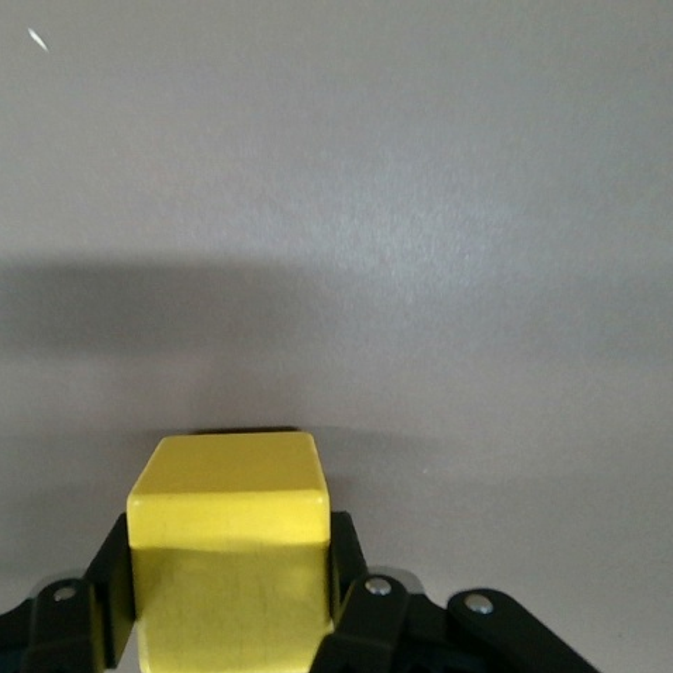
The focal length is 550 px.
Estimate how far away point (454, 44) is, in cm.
16.6
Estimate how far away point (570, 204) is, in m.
0.173
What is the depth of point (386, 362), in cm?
17.9
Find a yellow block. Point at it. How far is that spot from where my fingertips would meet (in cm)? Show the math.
Where the fingertips would meet: pixel (235, 538), depth ≈ 16.4 cm
Yellow block: pixel (228, 510), depth ≈ 13.1 cm
Ahead = object depth − fingertip depth = 13.1 − 16.4 = -3.3 cm
Right of the fingertips ≈ 0.1 cm
Down from the fingertips ≈ -1.9 cm
Distance = √(ahead² + right² + down²) = √((-3.3)² + 0.1² + (-1.9)²) = 3.8 cm
